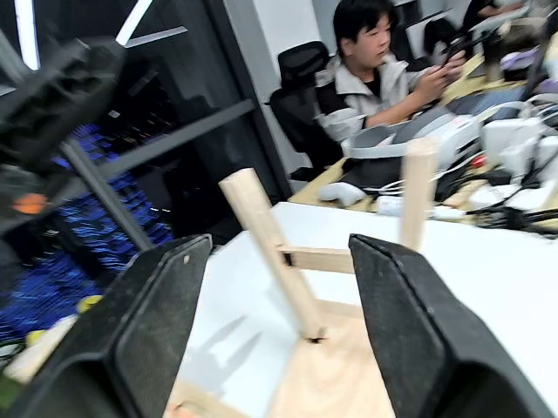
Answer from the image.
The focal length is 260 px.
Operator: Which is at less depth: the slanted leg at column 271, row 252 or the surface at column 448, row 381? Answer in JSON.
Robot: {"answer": "surface at column 448, row 381"}
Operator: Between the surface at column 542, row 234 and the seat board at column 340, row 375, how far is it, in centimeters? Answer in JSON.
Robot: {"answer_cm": 32.7}
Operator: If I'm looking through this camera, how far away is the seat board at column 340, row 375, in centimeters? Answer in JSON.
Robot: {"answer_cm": 29.2}
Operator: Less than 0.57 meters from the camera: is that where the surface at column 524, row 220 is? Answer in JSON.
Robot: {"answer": true}
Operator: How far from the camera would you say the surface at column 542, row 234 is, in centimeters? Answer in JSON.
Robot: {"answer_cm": 34.9}
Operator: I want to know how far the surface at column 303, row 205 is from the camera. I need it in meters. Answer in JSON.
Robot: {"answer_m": 0.667}
